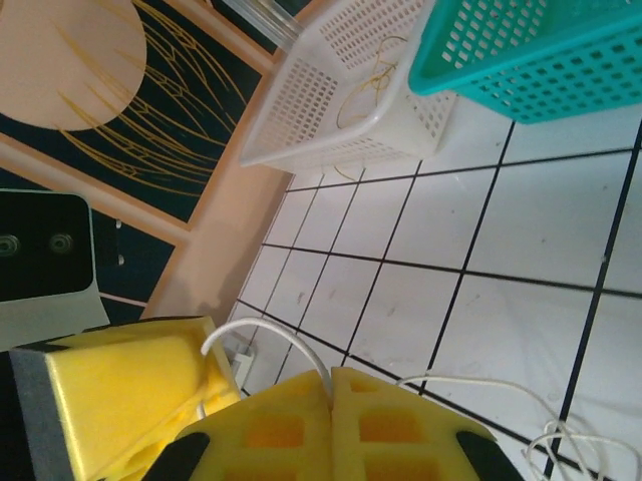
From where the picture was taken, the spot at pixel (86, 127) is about 59 cm away.
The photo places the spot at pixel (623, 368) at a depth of 21 cm.
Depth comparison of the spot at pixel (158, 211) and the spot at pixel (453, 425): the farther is the spot at pixel (158, 211).
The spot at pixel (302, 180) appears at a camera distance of 65 cm.
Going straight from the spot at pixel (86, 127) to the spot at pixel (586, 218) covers 65 cm.
